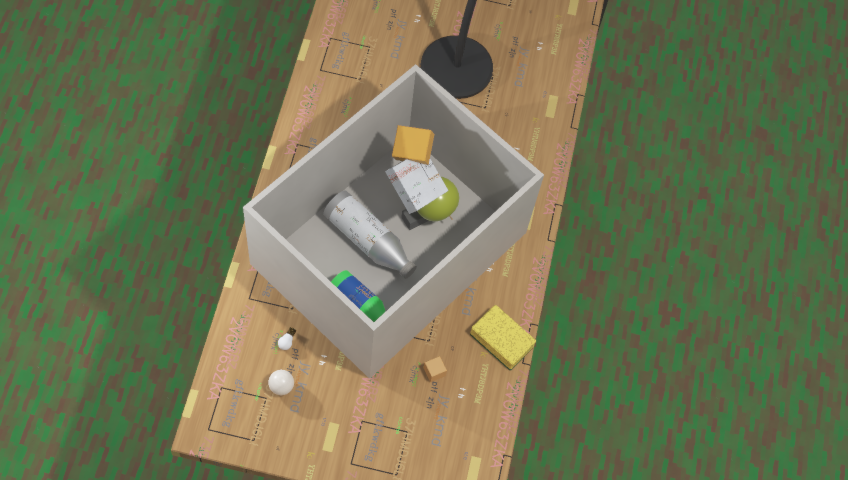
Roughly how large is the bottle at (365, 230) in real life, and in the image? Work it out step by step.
Real span ≈ 19.3 cm
Edge pixels: (332, 200), (412, 273)
Apparent span = √((412 − 332)² + (273 − 200)²) = 108 px
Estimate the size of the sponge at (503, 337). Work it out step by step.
Real span ≈ 10.0 cm
Edge pixels: (481, 318), (524, 356)
Apparent span = √((524 − 481)² + (356 − 318)²) = 57 px
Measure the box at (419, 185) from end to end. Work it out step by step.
Real span ≈ 8.2 cm
Edge pixels: (405, 160), (429, 202)
Apparent span = √((429 − 405)² + (202 − 160)²) = 48 px
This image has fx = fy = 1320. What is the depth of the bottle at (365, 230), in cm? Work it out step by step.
Distance = focal length × real span ÷ apparent span = 1320 × 19.3 ÷ 108 = 235.9 cm
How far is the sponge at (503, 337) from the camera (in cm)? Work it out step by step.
Distance = focal length × real span ÷ apparent span = 1320 × 10.0 ÷ 57 = 231.6 cm
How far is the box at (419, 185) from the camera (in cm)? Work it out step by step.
Distance = focal length × real span ÷ apparent span = 1320 × 8.2 ÷ 48 = 225.5 cm
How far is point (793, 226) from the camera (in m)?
3.125
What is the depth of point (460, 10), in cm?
259.8
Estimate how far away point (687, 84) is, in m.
3.280
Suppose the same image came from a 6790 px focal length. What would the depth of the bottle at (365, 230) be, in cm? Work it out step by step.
Distance = focal length × real span ÷ apparent span = 6790 × 19.3 ÷ 108 = 1213.4 cm
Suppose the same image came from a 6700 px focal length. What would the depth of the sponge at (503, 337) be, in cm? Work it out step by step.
Distance = focal length × real span ÷ apparent span = 6700 × 10.0 ÷ 57 = 1175.4 cm
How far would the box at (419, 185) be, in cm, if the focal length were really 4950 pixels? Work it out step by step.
Distance = focal length × real span ÷ apparent span = 4950 × 8.2 ÷ 48 = 845.6 cm
